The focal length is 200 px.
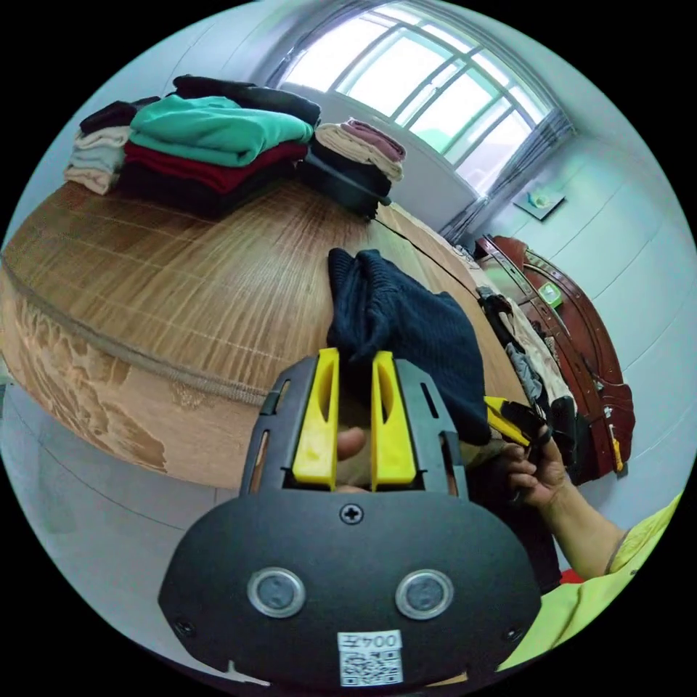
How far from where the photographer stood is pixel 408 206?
2.296 metres

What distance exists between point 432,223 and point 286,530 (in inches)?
132.46

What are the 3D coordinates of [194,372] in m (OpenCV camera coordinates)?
(-0.154, 0.016, 0.165)

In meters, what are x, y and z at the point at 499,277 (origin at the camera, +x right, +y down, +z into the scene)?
(1.595, -0.853, 1.776)

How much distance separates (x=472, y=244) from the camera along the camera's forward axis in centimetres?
241.0

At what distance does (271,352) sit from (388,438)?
187 mm

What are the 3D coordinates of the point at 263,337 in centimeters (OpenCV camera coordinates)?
(-10.4, -2.2, 22.7)

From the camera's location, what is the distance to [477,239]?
2.219 meters

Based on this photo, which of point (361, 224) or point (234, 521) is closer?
point (234, 521)

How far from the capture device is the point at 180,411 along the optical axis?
0.147 meters

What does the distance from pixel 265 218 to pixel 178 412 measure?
0.424 m

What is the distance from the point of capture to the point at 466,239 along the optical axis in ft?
8.214

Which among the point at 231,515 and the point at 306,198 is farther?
the point at 306,198

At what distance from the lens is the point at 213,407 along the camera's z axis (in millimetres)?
164

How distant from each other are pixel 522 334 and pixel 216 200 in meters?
1.428

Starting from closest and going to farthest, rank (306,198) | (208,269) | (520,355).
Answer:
(208,269), (306,198), (520,355)

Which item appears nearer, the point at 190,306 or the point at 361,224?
the point at 190,306

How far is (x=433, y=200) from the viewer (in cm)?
221.0

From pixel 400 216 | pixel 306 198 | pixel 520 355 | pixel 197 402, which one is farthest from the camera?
pixel 400 216

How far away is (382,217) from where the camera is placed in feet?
2.937

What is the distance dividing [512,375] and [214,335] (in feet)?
3.418

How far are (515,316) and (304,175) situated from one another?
130.3 centimetres

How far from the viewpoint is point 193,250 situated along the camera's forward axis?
9.08 inches
